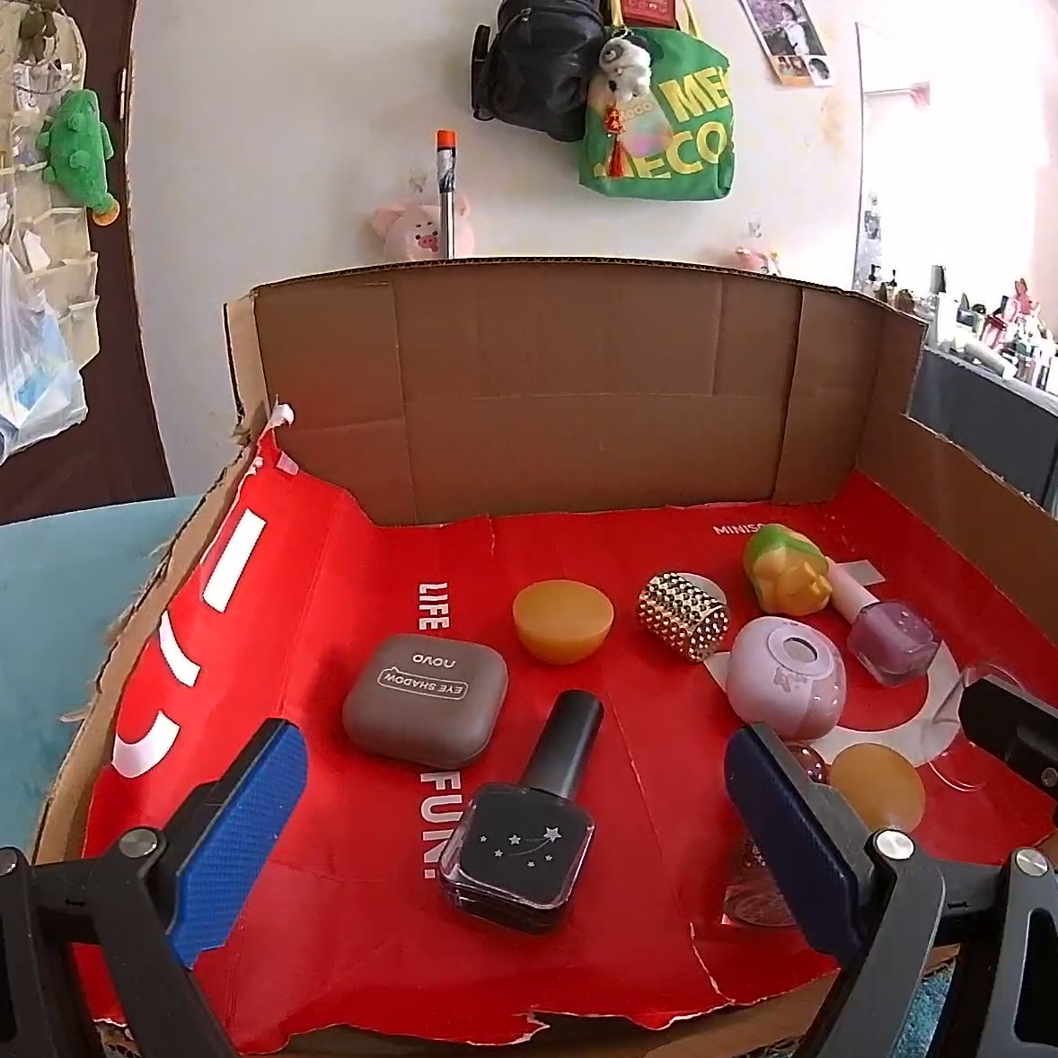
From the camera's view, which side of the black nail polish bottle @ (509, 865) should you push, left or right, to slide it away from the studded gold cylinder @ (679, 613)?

right

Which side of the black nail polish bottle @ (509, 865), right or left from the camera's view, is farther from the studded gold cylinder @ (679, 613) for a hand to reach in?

left

